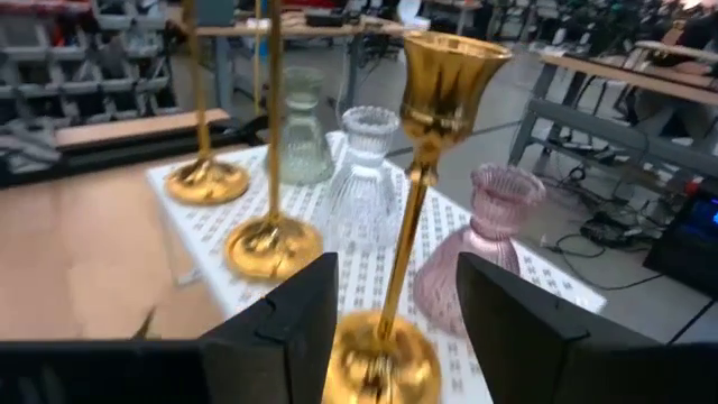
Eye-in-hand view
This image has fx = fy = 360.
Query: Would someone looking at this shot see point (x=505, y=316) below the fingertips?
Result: Yes.
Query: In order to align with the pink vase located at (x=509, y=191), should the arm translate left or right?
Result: Right.
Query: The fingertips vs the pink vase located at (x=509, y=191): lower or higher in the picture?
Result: Lower.
